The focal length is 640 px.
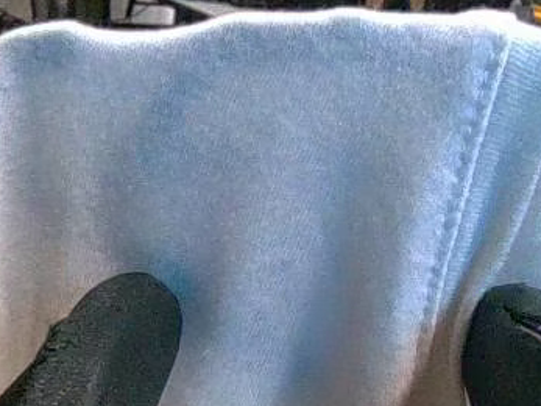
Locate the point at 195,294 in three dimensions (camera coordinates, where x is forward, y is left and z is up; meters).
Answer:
(0.103, 0.012, -0.015)

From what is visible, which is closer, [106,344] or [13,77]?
[106,344]

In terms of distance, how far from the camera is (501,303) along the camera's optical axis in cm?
8.5

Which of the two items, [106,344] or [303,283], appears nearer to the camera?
[106,344]

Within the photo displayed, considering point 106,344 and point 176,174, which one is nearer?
point 106,344

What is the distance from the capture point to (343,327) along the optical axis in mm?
99

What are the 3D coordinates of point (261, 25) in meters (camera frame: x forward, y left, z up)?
(0.092, 0.001, 0.024)

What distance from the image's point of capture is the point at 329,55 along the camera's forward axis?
0.294ft

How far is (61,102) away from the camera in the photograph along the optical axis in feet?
0.33

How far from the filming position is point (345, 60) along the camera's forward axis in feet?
0.29

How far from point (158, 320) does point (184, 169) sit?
0.02 meters

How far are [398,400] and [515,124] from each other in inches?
1.73

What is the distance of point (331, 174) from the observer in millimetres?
95

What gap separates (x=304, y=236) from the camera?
0.323 feet

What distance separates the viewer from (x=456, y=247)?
0.09 m

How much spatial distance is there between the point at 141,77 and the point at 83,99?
1.1 cm

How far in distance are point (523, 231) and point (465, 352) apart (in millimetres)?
20

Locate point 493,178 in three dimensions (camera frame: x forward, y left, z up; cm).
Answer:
(9.0, -3.1, 0.3)

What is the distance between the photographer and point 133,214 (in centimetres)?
10.4

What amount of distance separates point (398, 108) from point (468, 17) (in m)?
0.01
